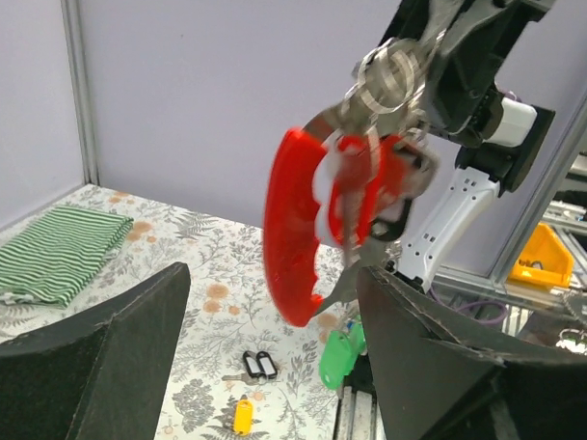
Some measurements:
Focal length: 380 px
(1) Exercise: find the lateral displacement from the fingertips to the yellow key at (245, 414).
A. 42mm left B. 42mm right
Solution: A
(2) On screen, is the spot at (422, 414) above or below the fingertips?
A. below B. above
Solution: A
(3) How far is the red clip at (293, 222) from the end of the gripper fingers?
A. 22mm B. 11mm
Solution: A
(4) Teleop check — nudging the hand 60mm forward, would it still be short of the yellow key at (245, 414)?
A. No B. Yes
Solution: A
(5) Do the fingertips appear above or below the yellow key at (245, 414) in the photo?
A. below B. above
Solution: B
